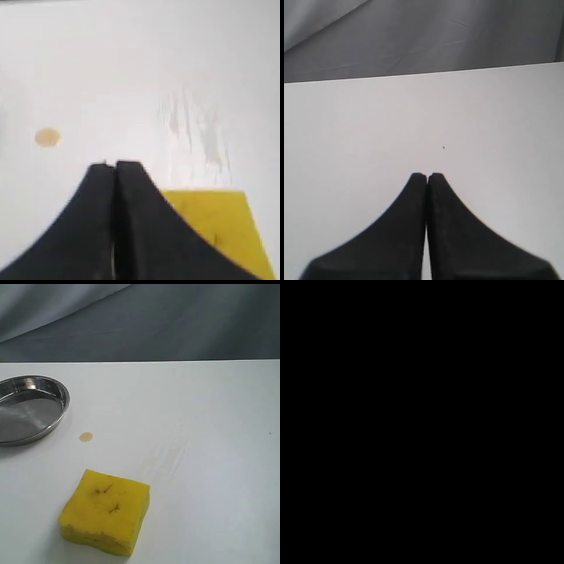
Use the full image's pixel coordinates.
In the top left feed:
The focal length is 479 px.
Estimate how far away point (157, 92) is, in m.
0.628
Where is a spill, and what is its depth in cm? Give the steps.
Position in the image: (48, 136)
Opposite edges: (35, 137), (60, 137)
Span in the image = 60 - 35 = 25 px
True span ≈ 2.8 cm
Depth = focal length * true span / span in the image = 479 * 2.8 / 25 = 53.6 cm
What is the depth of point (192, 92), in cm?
63.8
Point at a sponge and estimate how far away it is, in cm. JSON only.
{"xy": [234, 227], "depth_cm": 40.8}
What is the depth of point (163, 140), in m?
0.565
